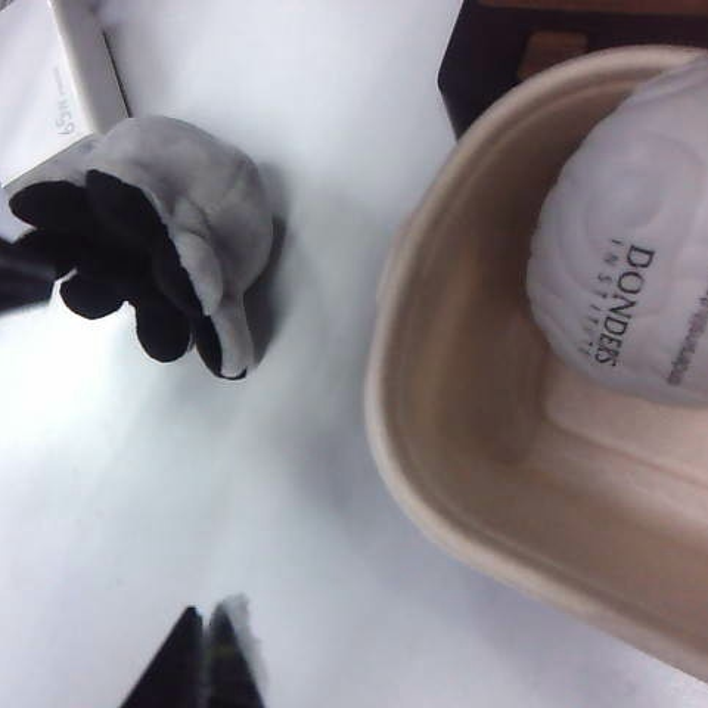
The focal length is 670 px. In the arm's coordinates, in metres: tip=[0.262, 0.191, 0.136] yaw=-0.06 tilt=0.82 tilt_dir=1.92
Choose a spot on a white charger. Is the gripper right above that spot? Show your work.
White charger: pixel (46, 77)
Spot straight below the gripper: (391, 547)
Gap right in the picture ≈ -0.109 m
Gap up in the picture ≈ 0.155 m
Picture right, in the arm's axes = (cos(yaw), sin(yaw)) = (cos(-0.06), sin(-0.06)) = (0.998, -0.060)
Picture up, in the arm's axes = (-sin(yaw), cos(yaw)) = (0.060, 0.998)
Move = gap right × picture right + gap up × picture up = -0.109 × (0.998, -0.060) + 0.155 × (0.060, 0.998) = (-0.099, 0.161) m
Goal = tip + move = (0.262, 0.191) + (-0.099, 0.161) = (0.163, 0.352) m
Distance to move = √((-0.099)² + 0.161²) = 0.189 m
Lined up (within 0.02 m)? 0.189 ≥ 0.02, so no
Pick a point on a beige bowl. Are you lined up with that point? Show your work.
Beige bowl: pixel (584, 493)
Spot straight below the gripper: (391, 547)
Gap right in the picture ≈ 0.052 m
Gap up in the picture ≈ 0.018 m
Picture right, in the arm's axes = (cos(yaw), sin(yaw)) = (cos(-0.06), sin(-0.06)) = (0.998, -0.060)
Picture up, in the arm's axes = (-sin(yaw), cos(yaw)) = (0.060, 0.998)
Move = gap right × picture right + gap up × picture up = 0.052 × (0.998, -0.060) + 0.018 × (0.060, 0.998) = (0.053, 0.015) m
Goal = tip + move = (0.262, 0.191) + (0.053, 0.015) = (0.315, 0.206) m
Distance to move = √(0.053² + 0.015²) = 0.055 m
Lined up (within 0.02 m)? 0.055 ≥ 0.02, so no
